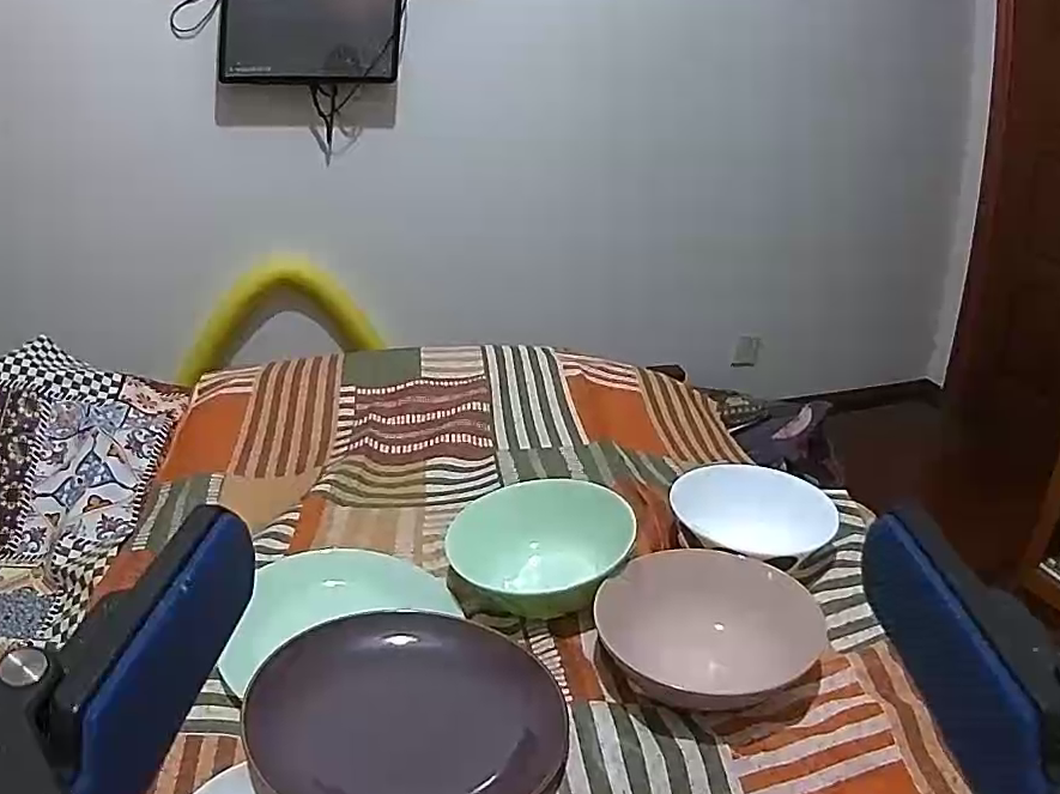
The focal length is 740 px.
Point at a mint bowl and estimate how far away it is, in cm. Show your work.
Pixel: (543, 545)
Edges: (447, 563), (636, 535)
Size in the image = sqrt((636 - 447)^2 + (563 - 535)^2) = 191 px
Actual size ≈ 14.1 cm
Depth = focal length * actual size / size in the image = 740 * 14.1 / 191 = 54.6 cm
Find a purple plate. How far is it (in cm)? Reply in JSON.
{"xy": [405, 725], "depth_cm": 38.3}
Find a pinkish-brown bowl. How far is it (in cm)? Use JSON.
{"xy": [710, 629], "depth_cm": 48.5}
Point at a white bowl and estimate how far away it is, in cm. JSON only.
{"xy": [752, 509], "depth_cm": 62.5}
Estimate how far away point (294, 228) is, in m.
1.597
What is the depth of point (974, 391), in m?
2.199
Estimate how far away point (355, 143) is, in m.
1.593
